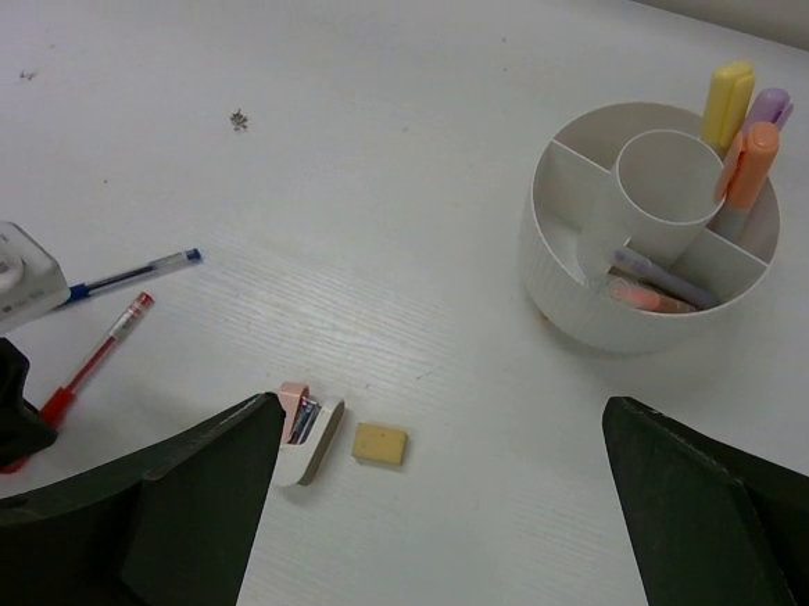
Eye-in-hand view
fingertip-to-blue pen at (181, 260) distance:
0.331 m
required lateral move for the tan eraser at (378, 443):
Left
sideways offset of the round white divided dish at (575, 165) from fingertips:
Right 0.079 m
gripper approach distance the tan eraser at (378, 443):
0.095 m
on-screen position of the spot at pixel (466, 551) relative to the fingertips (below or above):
Below
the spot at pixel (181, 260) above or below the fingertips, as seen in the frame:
Above
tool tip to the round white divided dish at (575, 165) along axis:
0.205 m
